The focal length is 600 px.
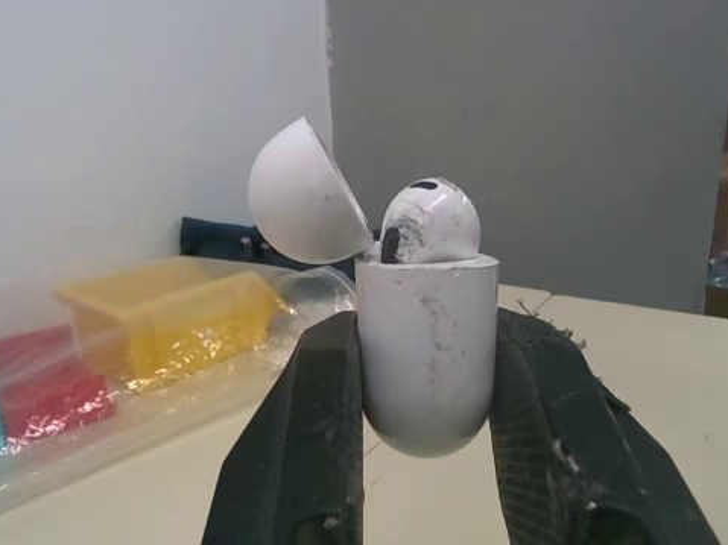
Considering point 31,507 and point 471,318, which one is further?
point 31,507

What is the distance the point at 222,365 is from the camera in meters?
0.501

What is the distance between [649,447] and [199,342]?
475 mm

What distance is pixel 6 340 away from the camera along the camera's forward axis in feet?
1.684

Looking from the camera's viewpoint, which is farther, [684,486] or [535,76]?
[535,76]

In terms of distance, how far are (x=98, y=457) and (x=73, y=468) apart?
0.016 metres

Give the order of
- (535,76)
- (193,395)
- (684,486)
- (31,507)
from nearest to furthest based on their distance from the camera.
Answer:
(684,486) → (31,507) → (193,395) → (535,76)

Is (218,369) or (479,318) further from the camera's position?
(218,369)

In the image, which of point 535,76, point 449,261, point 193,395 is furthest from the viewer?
point 535,76

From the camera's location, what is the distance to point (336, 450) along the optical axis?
0.214ft

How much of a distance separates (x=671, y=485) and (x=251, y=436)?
0.154 ft

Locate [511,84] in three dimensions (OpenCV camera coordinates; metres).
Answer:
(0.206, -0.263, 0.824)

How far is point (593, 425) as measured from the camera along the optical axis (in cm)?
6.6

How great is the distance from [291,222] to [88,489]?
356 mm

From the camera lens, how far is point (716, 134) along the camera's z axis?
761 mm

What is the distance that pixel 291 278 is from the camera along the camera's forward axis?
598 millimetres

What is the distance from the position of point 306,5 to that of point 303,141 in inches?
33.99

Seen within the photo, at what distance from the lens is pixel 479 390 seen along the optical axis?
3.25 inches

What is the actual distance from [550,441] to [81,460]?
404mm

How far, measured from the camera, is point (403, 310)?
80mm

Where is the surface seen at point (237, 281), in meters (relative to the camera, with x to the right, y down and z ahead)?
(-0.122, 0.009, 0.574)

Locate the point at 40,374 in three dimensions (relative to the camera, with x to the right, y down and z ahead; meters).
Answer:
(-0.247, 0.078, 0.449)

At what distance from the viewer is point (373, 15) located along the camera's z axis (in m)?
0.893
